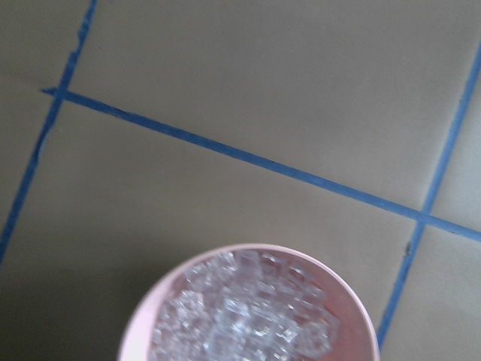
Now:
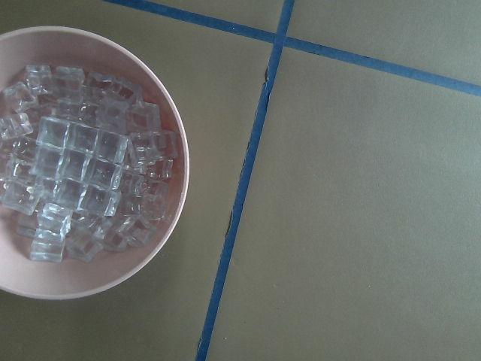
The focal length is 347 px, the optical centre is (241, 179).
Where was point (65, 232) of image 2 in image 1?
out of view
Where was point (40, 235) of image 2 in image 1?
out of view
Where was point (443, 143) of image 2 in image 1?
out of view
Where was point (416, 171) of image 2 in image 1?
out of view
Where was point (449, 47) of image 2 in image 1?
out of view
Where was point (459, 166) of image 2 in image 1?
out of view
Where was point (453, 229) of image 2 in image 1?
out of view
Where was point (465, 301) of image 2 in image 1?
out of view
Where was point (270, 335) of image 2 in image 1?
out of view
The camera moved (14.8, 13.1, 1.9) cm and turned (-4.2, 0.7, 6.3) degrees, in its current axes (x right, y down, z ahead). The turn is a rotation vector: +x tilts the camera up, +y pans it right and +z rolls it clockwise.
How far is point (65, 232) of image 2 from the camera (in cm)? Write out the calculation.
Same point in image 1: out of view, so can't triangulate
Depth by eye ≈ 30.0 cm
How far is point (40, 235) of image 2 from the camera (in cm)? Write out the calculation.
Same point in image 1: out of view, so can't triangulate
Depth by eye ≈ 29.6 cm
